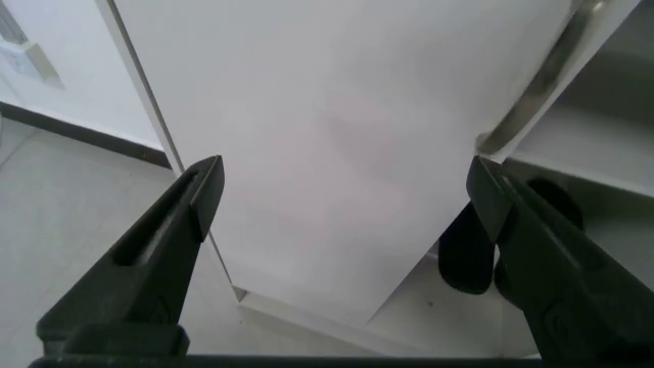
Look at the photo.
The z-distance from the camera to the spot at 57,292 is 59.2 cm.
